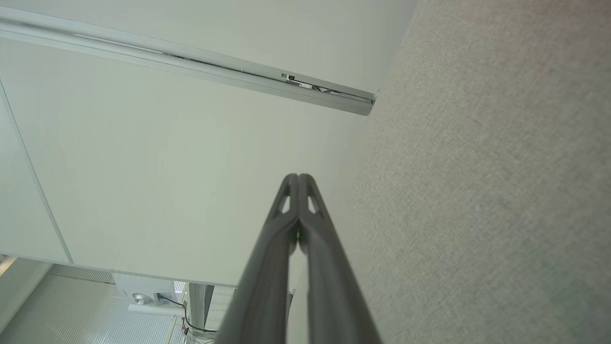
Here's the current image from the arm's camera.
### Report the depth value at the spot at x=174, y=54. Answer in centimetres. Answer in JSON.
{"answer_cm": 61.1}

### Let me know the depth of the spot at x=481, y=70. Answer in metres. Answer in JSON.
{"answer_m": 0.180}

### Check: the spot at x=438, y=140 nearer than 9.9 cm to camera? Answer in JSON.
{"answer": false}

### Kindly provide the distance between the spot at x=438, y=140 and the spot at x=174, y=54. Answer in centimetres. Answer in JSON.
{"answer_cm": 65.9}

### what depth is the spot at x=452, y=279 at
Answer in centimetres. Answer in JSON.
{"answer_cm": 17.4}

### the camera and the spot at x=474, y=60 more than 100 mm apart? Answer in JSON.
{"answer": true}

